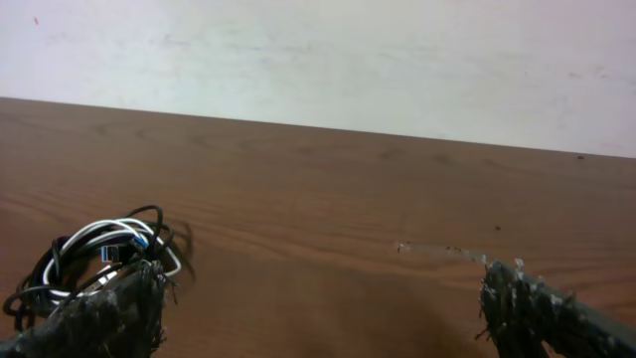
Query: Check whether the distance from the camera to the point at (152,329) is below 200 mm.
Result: Yes
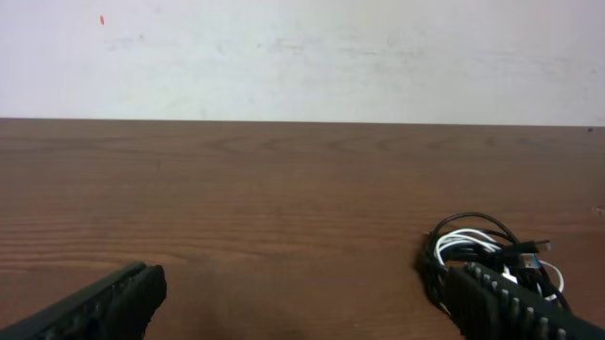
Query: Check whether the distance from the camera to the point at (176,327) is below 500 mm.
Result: Yes
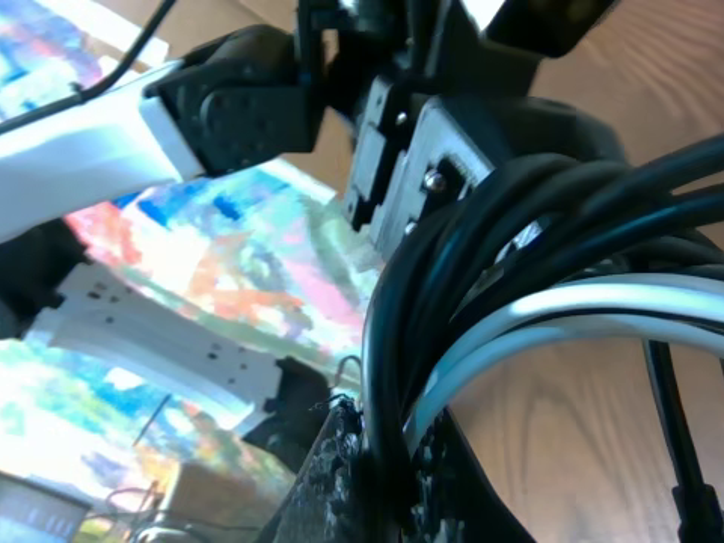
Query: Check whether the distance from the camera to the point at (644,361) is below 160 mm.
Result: No
